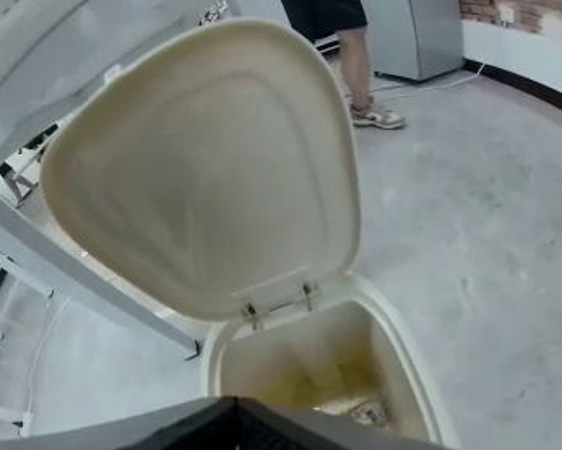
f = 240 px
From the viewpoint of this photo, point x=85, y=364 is 76 centimeters away.
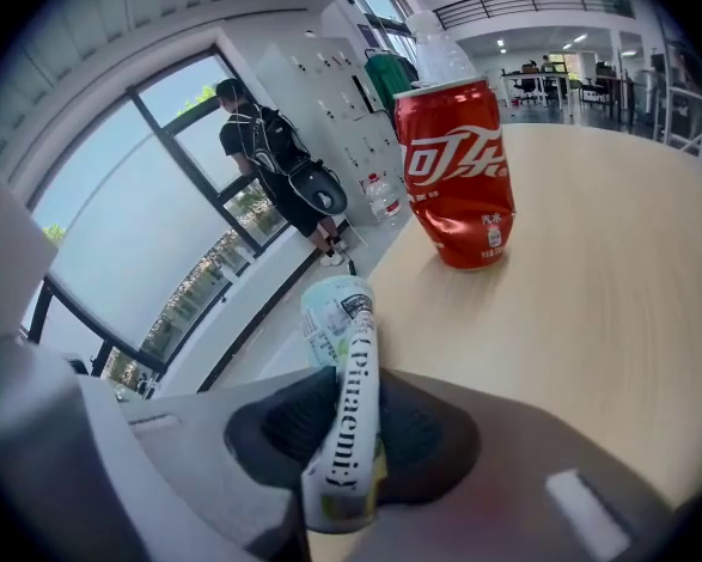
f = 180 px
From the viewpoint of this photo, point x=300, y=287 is 164 centimeters away.
